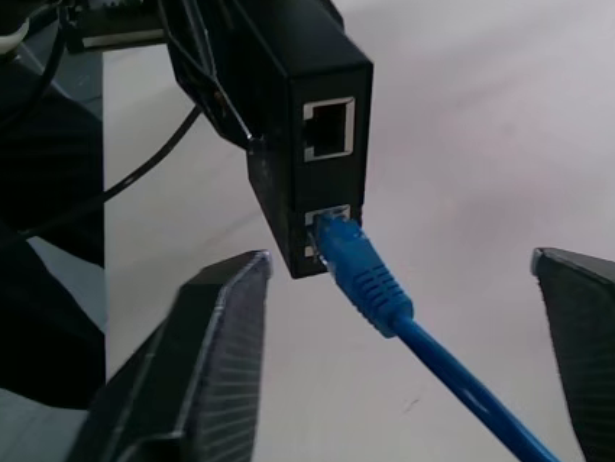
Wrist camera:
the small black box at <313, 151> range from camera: 13 cm
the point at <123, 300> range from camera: 31 cm
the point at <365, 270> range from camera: 12 cm
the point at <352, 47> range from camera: 12 cm
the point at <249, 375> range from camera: 8 cm
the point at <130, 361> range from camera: 7 cm
